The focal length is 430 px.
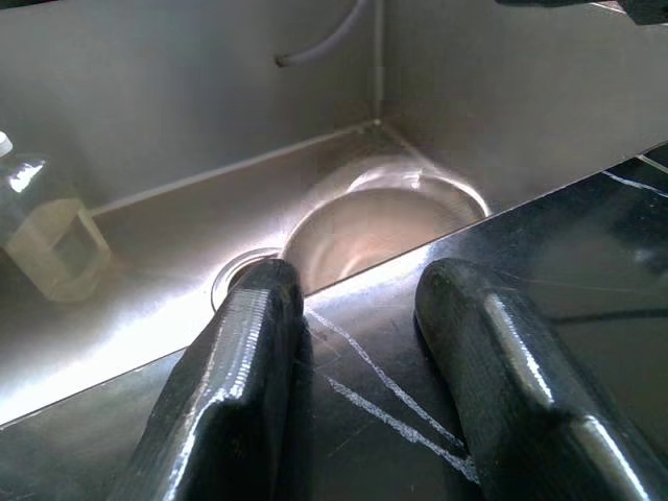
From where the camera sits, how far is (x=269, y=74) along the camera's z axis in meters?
0.50

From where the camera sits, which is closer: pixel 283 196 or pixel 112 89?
pixel 112 89

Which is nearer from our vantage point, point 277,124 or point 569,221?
point 569,221

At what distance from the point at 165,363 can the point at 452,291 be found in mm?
65

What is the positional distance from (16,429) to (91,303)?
0.38 m

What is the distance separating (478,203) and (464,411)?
1.360 ft

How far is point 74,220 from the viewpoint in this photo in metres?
0.40

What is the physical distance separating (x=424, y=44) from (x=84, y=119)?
1.232ft

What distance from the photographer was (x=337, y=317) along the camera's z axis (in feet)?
0.34

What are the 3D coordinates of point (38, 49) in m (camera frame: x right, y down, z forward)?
(-0.278, -0.186, 0.386)

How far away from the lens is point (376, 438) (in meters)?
0.08

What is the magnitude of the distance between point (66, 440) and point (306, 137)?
54.1 cm

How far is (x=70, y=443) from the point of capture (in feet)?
0.27

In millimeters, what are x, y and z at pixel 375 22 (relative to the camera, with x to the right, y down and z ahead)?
(46, -281, 514)

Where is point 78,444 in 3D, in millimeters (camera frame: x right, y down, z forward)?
(-51, 38, 82)

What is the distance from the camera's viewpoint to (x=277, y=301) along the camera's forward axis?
0.240ft

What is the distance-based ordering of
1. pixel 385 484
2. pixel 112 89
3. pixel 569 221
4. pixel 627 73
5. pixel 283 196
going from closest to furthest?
pixel 385 484, pixel 569 221, pixel 627 73, pixel 112 89, pixel 283 196

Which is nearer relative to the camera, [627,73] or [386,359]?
[386,359]

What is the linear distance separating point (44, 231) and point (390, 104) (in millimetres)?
423

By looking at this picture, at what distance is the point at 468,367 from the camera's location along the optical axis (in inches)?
2.88

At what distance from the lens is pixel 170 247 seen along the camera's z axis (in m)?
0.47

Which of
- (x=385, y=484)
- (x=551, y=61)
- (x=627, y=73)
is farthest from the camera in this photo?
(x=551, y=61)

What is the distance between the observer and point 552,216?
0.394ft
